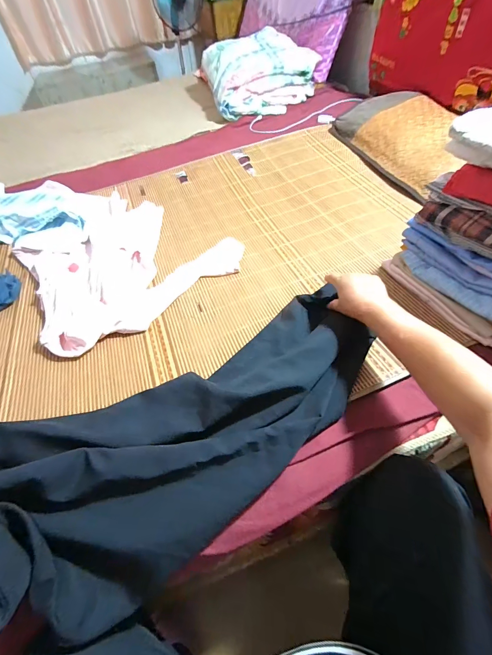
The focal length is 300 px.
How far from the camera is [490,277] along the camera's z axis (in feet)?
1.630

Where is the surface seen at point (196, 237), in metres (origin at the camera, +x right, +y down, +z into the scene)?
(-0.134, -0.244, 0.804)

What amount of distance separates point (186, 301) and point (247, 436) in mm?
339

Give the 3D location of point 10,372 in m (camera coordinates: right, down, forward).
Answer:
(-0.444, 0.085, 0.563)

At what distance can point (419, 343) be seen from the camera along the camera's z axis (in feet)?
1.211

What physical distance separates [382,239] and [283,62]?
98.0 cm

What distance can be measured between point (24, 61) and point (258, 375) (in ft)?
8.790

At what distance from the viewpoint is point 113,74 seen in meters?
1.861

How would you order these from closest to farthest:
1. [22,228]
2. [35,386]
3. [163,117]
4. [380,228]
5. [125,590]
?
[125,590]
[35,386]
[380,228]
[22,228]
[163,117]

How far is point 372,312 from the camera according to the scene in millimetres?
454

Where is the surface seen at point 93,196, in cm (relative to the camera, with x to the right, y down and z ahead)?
(-46.9, -40.3, 91.5)

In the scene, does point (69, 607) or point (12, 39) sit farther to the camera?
point (12, 39)

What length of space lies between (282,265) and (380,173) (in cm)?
49.1

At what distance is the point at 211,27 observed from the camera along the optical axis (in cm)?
185.7

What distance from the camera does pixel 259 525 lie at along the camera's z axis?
1.313 feet

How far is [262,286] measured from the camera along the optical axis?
677 millimetres

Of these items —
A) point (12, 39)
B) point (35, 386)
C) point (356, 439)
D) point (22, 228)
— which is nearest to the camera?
point (356, 439)

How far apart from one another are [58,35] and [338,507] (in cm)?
284.7

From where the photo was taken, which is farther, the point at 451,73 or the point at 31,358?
the point at 451,73

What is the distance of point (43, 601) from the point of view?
31.0cm

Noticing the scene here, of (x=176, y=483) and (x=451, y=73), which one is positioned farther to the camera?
(x=451, y=73)

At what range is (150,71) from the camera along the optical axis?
1908mm

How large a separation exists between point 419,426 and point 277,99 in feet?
4.387
